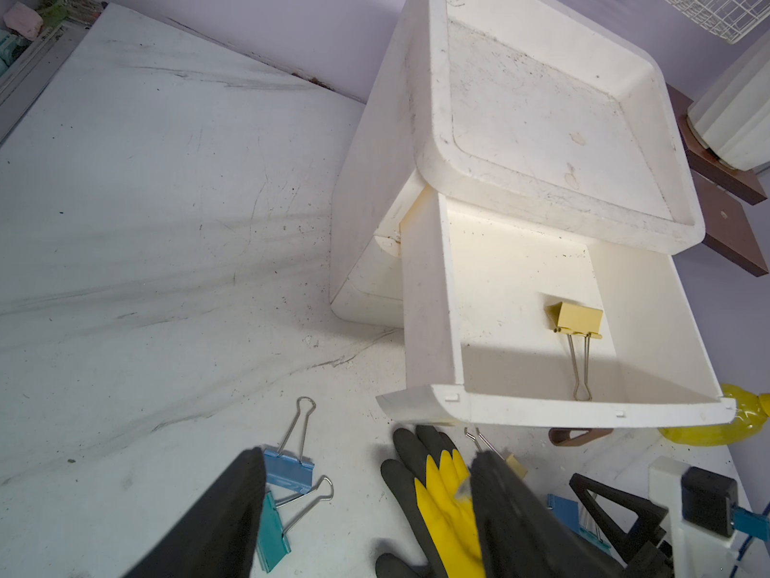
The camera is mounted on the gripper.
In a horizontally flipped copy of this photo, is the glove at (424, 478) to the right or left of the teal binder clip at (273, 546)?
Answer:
left
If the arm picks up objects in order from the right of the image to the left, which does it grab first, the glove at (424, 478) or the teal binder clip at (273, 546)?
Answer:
the glove
